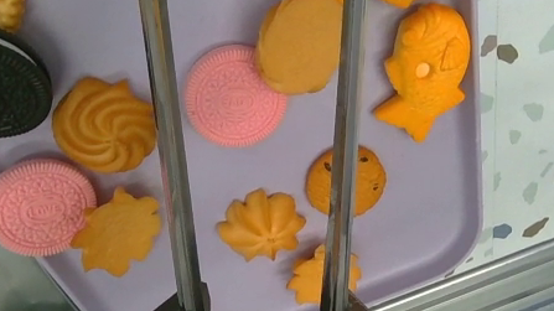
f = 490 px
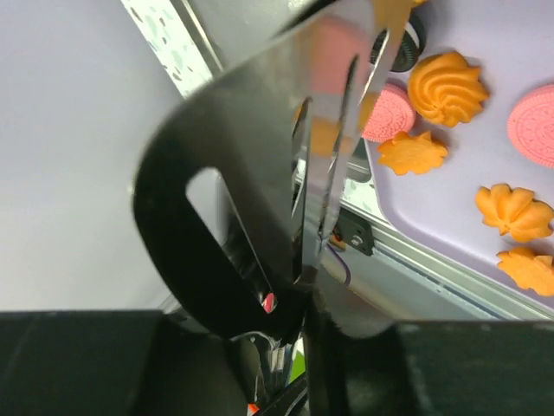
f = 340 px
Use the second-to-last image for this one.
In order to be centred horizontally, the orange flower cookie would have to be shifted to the right.
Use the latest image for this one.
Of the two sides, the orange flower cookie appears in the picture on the right.
